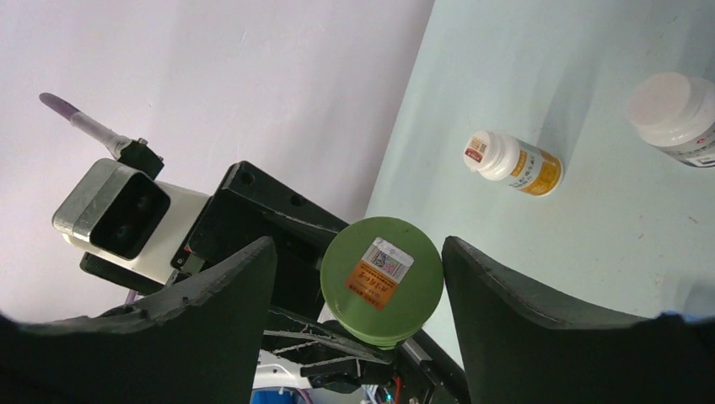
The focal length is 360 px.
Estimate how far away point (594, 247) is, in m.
0.342
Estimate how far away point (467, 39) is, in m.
0.608
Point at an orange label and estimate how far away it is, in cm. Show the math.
Location: (368, 282)
Endpoints: (352, 272), (389, 297)
Apparent size = sqrt((389 - 352)^2 + (297 - 272)^2) = 45 px
Physical size: about 1.7 cm
Depth = focal length * physical size / apparent size = 360 * 1.7 / 45 = 13.6 cm
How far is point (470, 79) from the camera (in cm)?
57.2
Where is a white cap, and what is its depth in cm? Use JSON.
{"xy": [666, 100], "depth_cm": 23.9}
